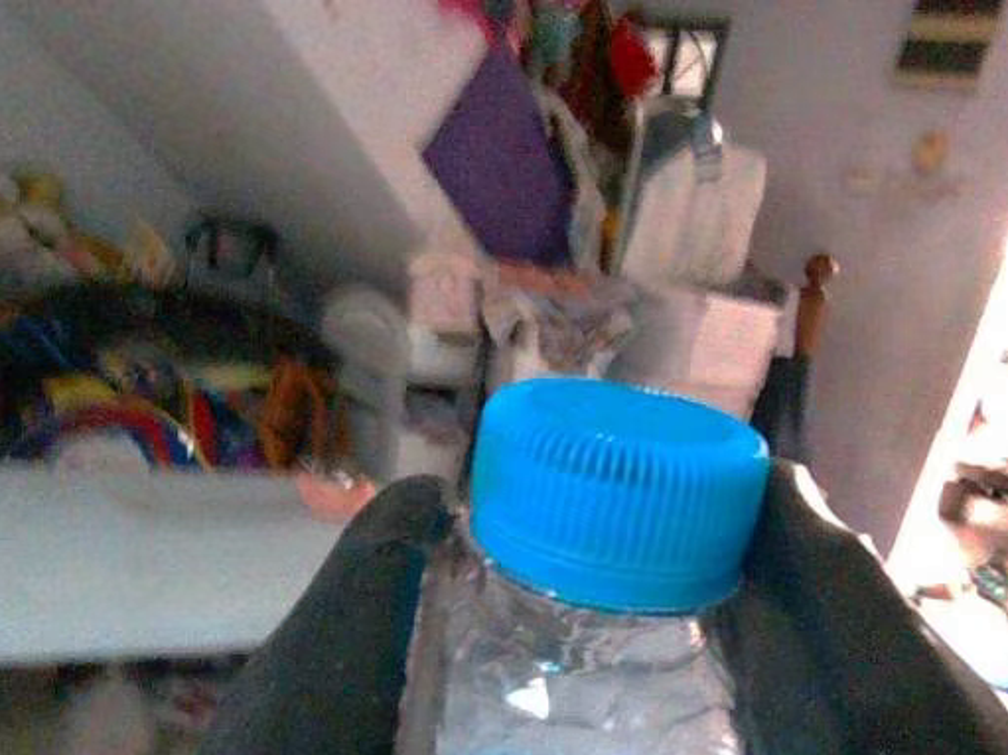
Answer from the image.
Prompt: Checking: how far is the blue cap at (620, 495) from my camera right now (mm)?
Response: About 72 mm.

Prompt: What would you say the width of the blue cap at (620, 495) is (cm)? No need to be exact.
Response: About 3 cm.

